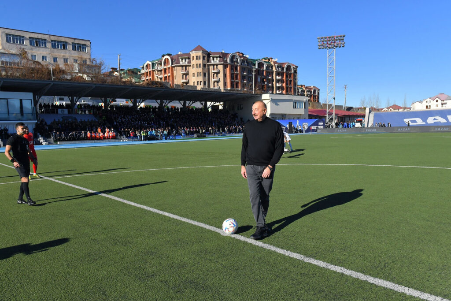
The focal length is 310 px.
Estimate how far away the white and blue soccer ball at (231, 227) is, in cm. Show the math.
Opposite edges: (230, 218), (230, 234)
Actual size ≈ 25.1 cm
Size in the image = 234 - 218 = 16 px
Depth = focal length * actual size / size in the image = 310 * 25.1 / 16 = 486.3 cm
